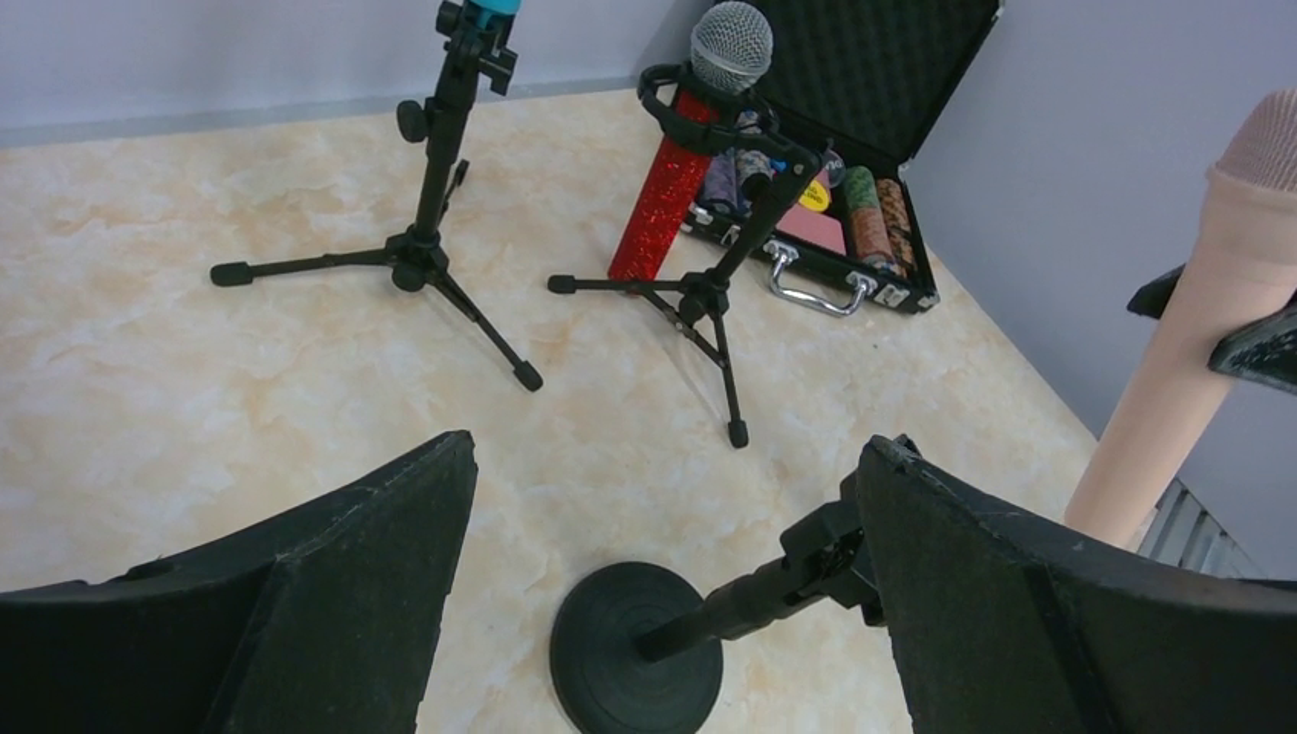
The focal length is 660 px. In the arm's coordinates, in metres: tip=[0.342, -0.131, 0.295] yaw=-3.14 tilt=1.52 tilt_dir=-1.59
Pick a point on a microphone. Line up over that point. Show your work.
Microphone: pixel (1236, 286)
Going straight down, the gripper lands at: (461, 690)
Gap right in the image: about 0.221 m
Gap up in the image: about 0.102 m
Image right, in the arm's axes = (cos(yaw), sin(yaw)) = (cos(-3.14), sin(-3.14)) = (-1.000, -0.002)
Image up, in the arm's axes = (-sin(yaw), cos(yaw)) = (0.002, -1.000)
Move = gap right * image right + gap up * image up = 0.221 * (-1.000, -0.002) + 0.102 * (0.002, -1.000) = (-0.221, -0.102) m
Target = tip + move = (0.342, -0.131) + (-0.221, -0.102) = (0.121, -0.233) m
Length of the move = sqrt((-0.221)^2 + (-0.102)^2) = 0.243 m
Lined up before moving (within 0.02 m)? 0.243 >= 0.02, so no
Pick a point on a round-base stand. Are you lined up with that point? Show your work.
Round-base stand: pixel (627, 695)
Going straight down, the gripper lands at: (461, 690)
Gap right in the image: about 0.091 m
Gap up in the image: about 0.004 m
Image right, in the arm's axes = (cos(yaw), sin(yaw)) = (cos(-3.14), sin(-3.14)) = (-1.000, -0.002)
Image up, in the arm's axes = (-sin(yaw), cos(yaw)) = (0.002, -1.000)
Move = gap right * image right + gap up * image up = 0.091 * (-1.000, -0.002) + 0.004 * (0.002, -1.000) = (-0.091, -0.004) m
Target = tip + move = (0.342, -0.131) + (-0.091, -0.004) = (0.251, -0.135) m
Length of the move = sqrt((-0.091)^2 + (-0.004)^2) = 0.091 m
Lined up (within 0.02 m)? 0.091 >= 0.02, so no
